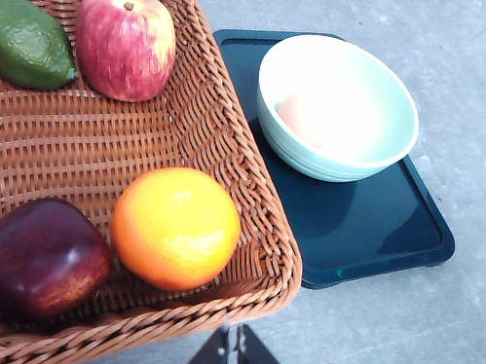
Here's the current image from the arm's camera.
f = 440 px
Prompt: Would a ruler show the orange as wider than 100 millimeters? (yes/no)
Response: No

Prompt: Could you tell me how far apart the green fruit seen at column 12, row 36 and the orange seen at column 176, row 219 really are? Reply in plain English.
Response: 172 millimeters or so.

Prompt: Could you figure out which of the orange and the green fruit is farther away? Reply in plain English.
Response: That would be the green fruit.

